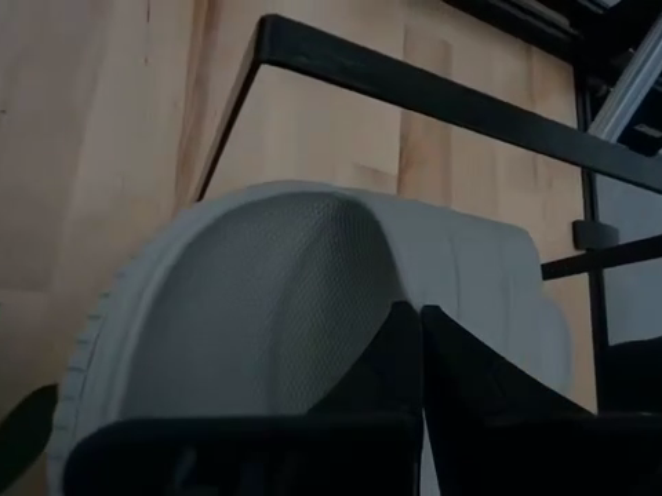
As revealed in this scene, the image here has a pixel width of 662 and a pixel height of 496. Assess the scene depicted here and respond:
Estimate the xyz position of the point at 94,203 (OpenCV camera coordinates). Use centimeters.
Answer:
(-11.3, -2.2, 22.7)

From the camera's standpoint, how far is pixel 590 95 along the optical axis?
0.414m

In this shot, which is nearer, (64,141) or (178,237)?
(178,237)

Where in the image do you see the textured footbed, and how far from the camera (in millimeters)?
[277, 303], 131 millimeters

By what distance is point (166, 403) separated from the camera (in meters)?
0.119

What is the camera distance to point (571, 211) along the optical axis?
1.215ft

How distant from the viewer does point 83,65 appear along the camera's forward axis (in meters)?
0.237

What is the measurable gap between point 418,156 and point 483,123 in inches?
8.66

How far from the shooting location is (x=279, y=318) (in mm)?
133

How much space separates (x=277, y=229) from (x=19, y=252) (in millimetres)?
149

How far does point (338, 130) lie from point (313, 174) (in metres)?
0.038

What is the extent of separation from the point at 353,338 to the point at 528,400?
0.080 m

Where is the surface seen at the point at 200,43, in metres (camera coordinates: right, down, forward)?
(-0.075, -0.119, 0.267)

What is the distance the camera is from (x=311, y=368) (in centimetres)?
13.7

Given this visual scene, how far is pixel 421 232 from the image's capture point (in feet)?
0.433

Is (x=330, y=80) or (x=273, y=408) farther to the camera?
(x=273, y=408)

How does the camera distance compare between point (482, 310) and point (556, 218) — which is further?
point (556, 218)

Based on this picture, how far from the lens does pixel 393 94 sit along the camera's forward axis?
89 mm
